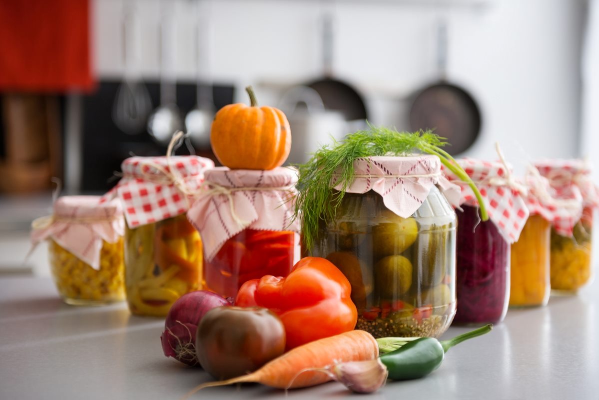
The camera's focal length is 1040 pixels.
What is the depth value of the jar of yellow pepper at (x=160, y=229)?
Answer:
Depth: 44in.
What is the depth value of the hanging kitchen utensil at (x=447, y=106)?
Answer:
Depth: 110in.
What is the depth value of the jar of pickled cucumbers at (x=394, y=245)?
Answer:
Depth: 37in.
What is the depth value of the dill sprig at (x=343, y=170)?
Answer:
Depth: 38in.
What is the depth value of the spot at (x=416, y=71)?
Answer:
Depth: 111in.
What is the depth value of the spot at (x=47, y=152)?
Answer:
Depth: 104in.
